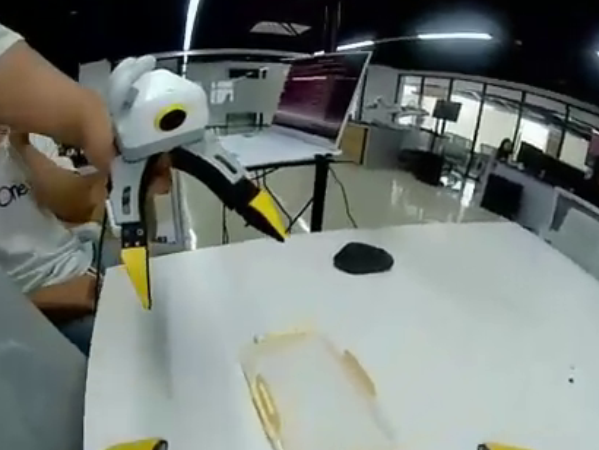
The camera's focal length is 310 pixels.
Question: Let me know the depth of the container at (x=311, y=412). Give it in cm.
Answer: I'd say 24.8 centimetres.

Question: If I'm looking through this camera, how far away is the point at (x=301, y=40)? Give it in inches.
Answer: Somewhere near 191.2 inches.

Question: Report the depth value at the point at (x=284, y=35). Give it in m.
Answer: It's 4.827 metres away.

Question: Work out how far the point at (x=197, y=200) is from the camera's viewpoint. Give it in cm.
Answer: 296.2 centimetres from the camera.

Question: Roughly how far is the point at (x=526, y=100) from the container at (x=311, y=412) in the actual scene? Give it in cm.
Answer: Just about 562.1 centimetres.

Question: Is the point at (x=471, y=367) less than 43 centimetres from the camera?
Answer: Yes.

